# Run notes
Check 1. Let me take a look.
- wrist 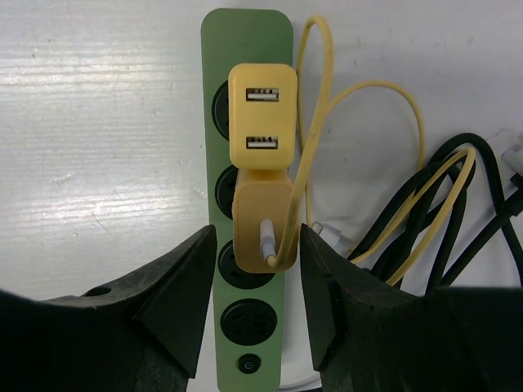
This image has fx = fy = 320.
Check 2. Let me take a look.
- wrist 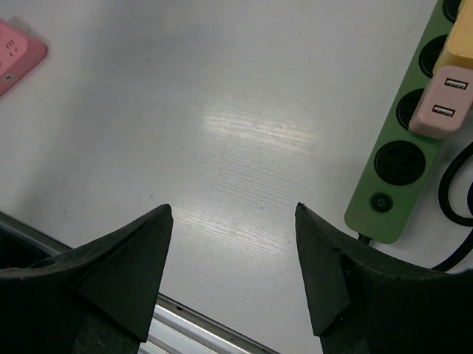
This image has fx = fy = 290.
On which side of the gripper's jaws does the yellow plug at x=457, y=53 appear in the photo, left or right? Right
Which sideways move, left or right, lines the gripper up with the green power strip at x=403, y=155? Right
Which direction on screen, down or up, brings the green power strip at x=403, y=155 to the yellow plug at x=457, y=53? Up
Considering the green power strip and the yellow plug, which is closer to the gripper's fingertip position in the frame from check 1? The yellow plug
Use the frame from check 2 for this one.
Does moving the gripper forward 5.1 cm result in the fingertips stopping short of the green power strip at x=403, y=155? Yes
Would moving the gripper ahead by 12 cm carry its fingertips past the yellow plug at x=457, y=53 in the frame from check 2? Yes
